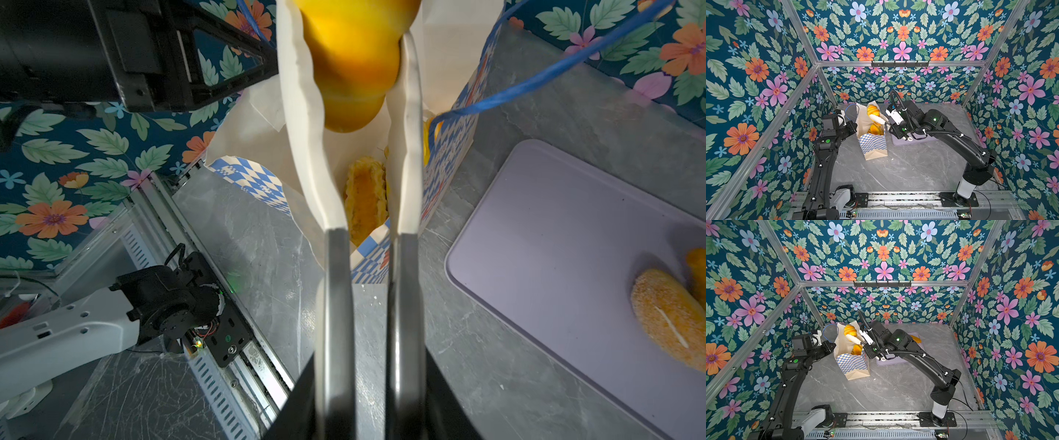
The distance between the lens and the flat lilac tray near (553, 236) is 38 centimetres.
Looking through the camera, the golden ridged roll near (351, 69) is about 9 centimetres away.
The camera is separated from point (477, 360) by 36 centimetres.
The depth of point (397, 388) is 6 centimetres.
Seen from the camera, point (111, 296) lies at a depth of 29 centimetres.
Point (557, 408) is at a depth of 33 centimetres.
